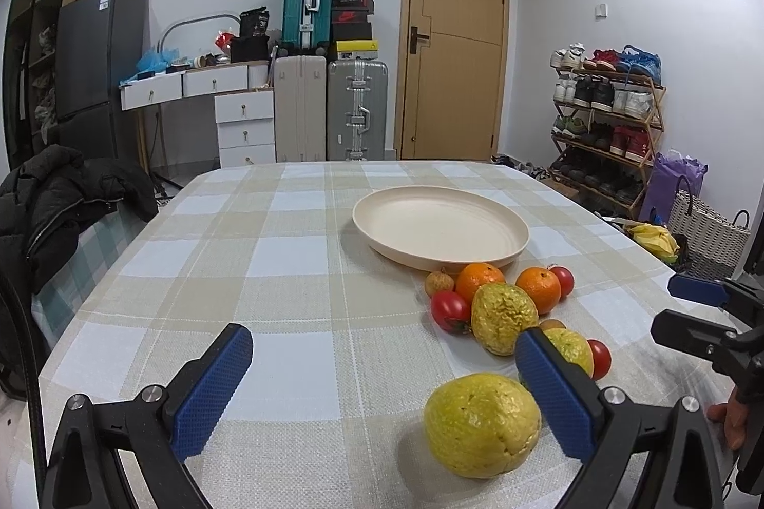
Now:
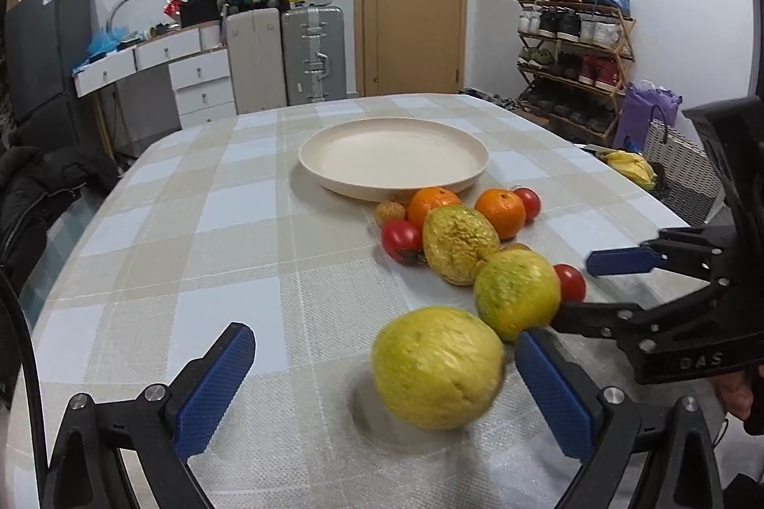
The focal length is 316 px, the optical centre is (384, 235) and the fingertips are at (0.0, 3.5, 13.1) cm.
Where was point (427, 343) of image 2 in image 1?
[478, 402]
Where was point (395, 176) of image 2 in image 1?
[443, 248]
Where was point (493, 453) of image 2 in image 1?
[522, 502]
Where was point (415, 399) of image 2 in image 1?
[464, 449]
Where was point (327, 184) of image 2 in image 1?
[378, 248]
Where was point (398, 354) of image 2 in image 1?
[452, 410]
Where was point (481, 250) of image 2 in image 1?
[523, 326]
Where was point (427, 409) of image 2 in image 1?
[474, 458]
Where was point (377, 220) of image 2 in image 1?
[426, 288]
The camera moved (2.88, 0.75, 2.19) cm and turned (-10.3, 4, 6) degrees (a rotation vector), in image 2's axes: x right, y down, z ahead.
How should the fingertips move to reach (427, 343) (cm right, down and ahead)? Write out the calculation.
In image 1: (478, 402)
Lens distortion: too large to triangulate
Estimated depth ≈ 12.5 cm
Right of the camera ≈ 1.8 cm
Down from the camera ≈ 4.5 cm
Offset = (right, down, depth) - fingertips = (1.8, 4.5, 12.5) - (0.0, 3.5, 13.1) = (1.8, 1.0, -0.6) cm
Between the fingers? yes
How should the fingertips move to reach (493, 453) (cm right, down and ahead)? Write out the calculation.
In image 1: (522, 502)
Lens distortion: too large to triangulate
Estimated depth ≈ 13.4 cm
Right of the camera ≈ 6.0 cm
Down from the camera ≈ 11.9 cm
Offset = (right, down, depth) - fingertips = (6.0, 11.9, 13.4) - (0.0, 3.5, 13.1) = (6.0, 8.4, 0.3) cm
Between the fingers? no
